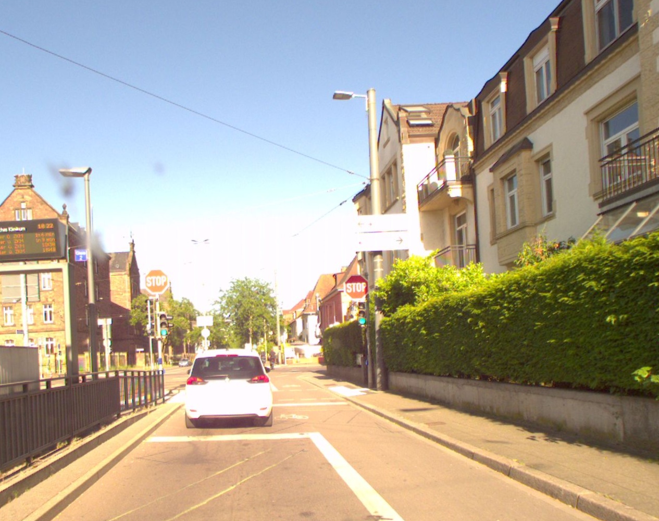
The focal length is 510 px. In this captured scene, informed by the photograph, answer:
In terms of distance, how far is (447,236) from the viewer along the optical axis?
25467mm

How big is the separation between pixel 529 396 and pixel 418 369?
523 centimetres

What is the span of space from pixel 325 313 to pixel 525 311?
56.0m

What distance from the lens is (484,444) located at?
7.50 m

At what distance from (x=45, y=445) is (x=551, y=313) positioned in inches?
289

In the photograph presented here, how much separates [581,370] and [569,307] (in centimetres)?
87

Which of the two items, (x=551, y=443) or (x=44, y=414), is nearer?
(x=44, y=414)

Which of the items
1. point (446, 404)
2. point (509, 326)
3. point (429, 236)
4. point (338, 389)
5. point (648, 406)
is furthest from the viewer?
point (429, 236)

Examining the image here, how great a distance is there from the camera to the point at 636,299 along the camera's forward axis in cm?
663

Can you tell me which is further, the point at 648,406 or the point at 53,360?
the point at 53,360

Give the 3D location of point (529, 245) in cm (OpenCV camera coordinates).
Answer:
(517, -27, 1512)

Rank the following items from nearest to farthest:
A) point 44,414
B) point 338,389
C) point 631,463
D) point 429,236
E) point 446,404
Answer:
point 44,414, point 631,463, point 446,404, point 338,389, point 429,236

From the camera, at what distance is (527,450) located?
695cm

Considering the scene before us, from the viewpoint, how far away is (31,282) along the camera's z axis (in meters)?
25.8

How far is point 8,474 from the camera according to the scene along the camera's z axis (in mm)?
4564

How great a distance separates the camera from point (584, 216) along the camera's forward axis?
16208 mm

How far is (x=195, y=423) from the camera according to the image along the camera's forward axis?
9.36 m

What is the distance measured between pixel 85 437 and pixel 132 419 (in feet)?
8.78

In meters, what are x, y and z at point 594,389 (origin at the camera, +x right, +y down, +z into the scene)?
(3.61, 1.84, 7.69)

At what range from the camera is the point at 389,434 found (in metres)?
9.06

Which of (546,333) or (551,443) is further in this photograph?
(546,333)

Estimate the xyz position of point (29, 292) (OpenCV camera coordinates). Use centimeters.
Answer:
(-1666, 153, 2569)

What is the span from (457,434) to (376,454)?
5.71 ft
